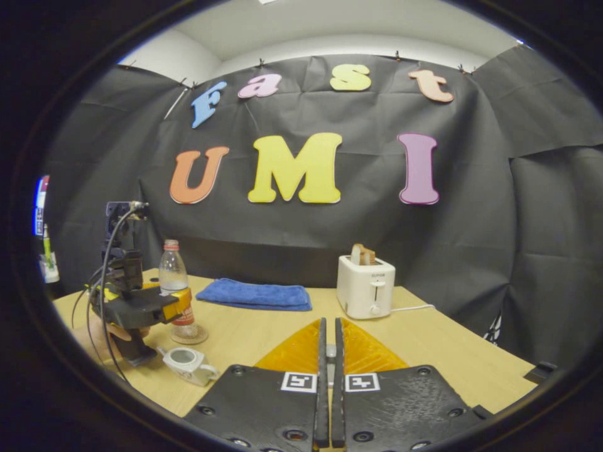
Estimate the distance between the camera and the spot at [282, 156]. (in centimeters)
78.7 cm
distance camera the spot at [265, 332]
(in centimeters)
43.8 cm
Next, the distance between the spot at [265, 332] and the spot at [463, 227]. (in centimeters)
76.2 cm
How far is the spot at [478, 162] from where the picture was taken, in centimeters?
55.7 cm
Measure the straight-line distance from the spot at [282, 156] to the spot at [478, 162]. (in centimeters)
78.8 cm
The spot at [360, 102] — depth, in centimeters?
72.3 cm
